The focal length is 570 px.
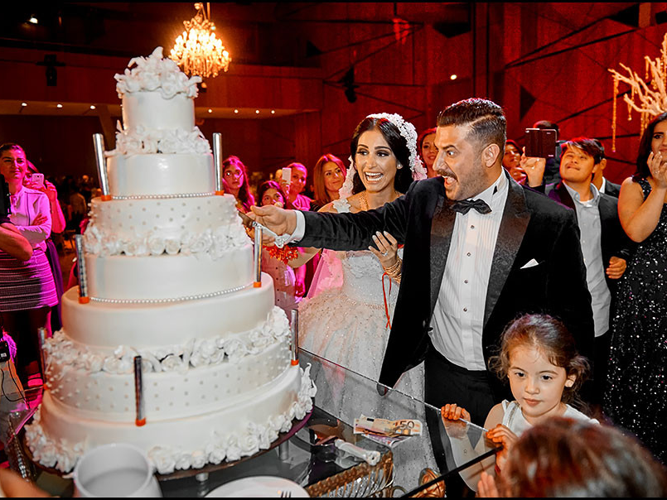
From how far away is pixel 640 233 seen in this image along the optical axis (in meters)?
3.03

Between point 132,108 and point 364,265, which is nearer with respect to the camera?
point 132,108

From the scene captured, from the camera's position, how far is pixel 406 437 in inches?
76.7

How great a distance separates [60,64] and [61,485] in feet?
34.8

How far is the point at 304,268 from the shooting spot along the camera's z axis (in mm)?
5522

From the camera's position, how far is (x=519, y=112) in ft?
31.3

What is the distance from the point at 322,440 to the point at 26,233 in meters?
3.42

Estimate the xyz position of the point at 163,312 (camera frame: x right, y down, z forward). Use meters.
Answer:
(-0.49, 0.18, 1.68)

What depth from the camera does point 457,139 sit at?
7.88ft

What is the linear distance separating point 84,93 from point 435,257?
37.3ft

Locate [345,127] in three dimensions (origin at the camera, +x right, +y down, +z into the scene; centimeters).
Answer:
(31, -296, 1379)

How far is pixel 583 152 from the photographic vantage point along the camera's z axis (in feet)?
11.3

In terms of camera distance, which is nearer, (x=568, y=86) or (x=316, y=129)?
(x=568, y=86)

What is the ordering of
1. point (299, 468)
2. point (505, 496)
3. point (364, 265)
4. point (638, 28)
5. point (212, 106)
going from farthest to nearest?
point (212, 106) > point (638, 28) > point (364, 265) > point (299, 468) > point (505, 496)

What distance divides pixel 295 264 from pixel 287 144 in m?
12.6

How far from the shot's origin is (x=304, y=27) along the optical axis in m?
14.4

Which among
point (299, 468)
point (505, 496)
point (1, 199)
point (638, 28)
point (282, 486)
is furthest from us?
point (638, 28)

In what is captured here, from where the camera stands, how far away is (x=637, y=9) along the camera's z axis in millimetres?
8290

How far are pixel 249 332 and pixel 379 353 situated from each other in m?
1.37

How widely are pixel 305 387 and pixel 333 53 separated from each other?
12.9m

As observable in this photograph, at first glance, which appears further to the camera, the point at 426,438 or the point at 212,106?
the point at 212,106

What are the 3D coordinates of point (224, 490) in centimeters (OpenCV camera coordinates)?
(-28, 61, 145)

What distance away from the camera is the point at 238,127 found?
52.8 feet
